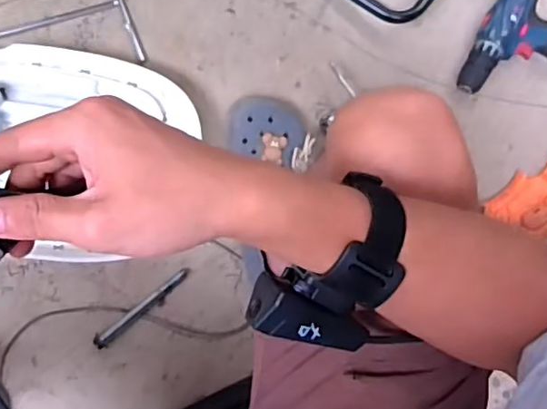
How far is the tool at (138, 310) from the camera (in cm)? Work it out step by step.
Edges: (95, 346), (188, 273)
True span across the view ≈ 15.6 cm
Apparent span = √((188 − 95)² + (346 − 273)²) = 118 px
Focal length ≈ 580 px
Distance from the camera = focal length × true span / apparent span = 580 × 15.6 / 118 = 76.7 cm
